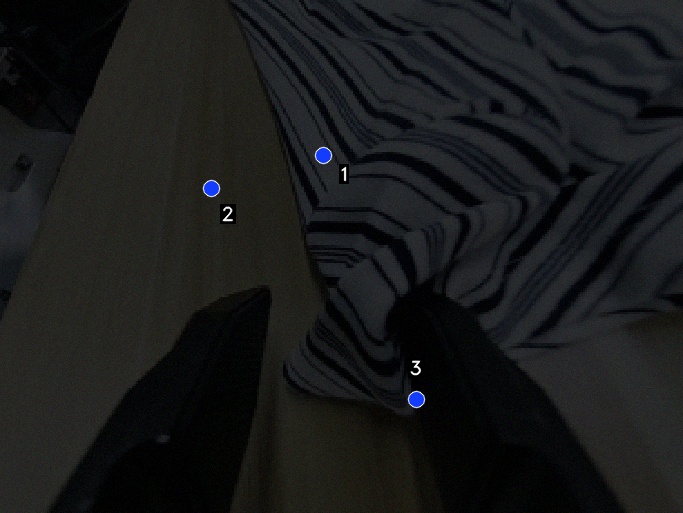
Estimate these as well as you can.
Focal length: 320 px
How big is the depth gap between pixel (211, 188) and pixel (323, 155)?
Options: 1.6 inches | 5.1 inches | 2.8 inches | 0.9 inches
0.9 inches
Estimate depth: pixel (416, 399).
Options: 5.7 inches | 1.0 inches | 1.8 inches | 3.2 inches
3.2 inches
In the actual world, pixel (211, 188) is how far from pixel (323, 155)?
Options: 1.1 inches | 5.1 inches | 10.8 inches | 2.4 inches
2.4 inches
